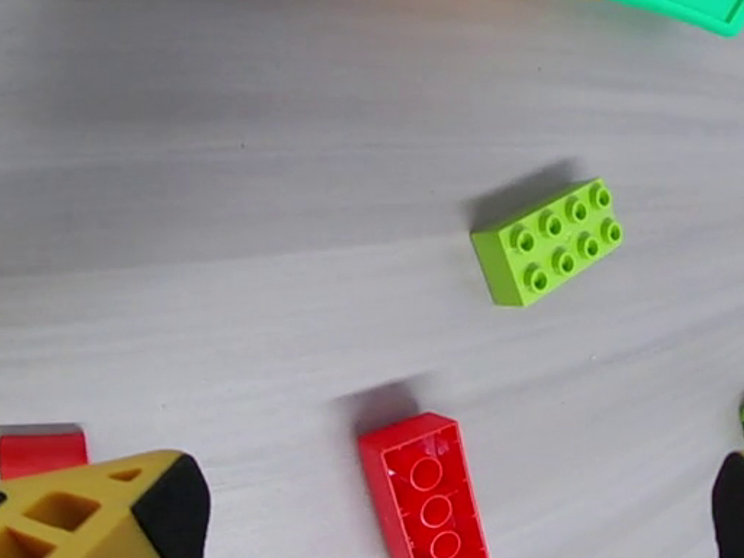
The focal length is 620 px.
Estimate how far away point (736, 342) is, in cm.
35.4
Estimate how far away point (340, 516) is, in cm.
20.0
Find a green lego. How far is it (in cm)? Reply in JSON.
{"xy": [548, 239], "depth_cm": 24.2}
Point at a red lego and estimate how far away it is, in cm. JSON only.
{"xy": [422, 497], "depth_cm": 19.9}
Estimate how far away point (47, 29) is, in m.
0.162
